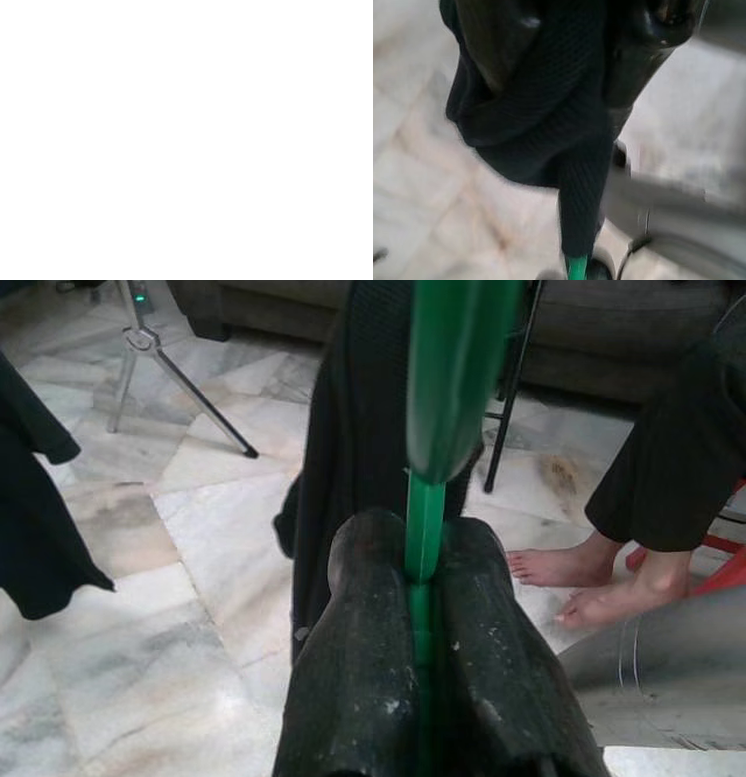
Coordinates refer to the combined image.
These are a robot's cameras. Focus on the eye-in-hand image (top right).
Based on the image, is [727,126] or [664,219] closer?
[664,219]

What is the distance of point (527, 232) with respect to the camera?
40.31 inches

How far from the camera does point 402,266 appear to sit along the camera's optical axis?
39.20 inches

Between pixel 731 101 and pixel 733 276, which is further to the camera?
pixel 731 101

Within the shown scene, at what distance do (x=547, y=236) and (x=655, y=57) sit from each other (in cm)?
103.8

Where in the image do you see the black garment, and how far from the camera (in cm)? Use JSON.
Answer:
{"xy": [550, 127], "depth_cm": 6.5}

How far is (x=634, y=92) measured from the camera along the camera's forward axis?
0.067 metres

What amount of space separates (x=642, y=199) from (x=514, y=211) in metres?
0.692

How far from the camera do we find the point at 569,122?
0.211ft

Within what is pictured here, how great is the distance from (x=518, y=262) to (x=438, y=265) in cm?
26.7

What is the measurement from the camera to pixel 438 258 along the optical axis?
1.007 metres

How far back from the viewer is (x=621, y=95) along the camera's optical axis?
0.066 metres

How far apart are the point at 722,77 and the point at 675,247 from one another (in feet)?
2.514

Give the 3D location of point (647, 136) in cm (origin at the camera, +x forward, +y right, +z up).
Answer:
(96.6, 26.2, 0.9)

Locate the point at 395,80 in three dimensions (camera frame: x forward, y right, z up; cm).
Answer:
(81.3, -43.3, 15.7)

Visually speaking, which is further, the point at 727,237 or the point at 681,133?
the point at 681,133

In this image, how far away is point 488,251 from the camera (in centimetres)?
102.7

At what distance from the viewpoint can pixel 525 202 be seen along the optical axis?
3.228 ft
